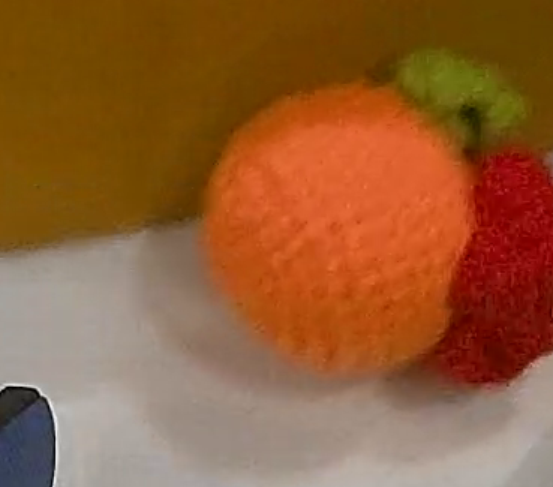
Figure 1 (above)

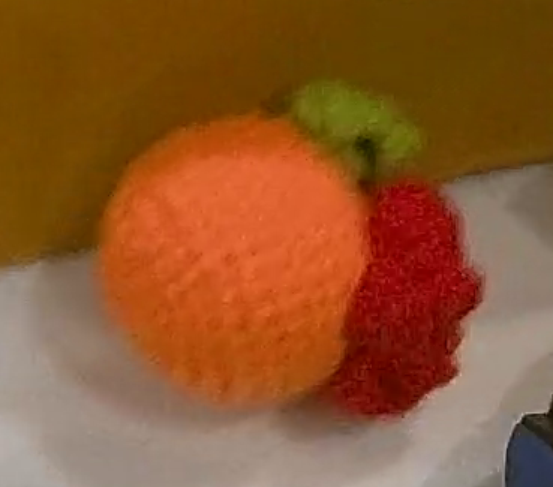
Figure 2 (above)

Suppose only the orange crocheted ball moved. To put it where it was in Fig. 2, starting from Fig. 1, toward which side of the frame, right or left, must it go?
left
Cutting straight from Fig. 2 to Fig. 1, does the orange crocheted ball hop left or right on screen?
right
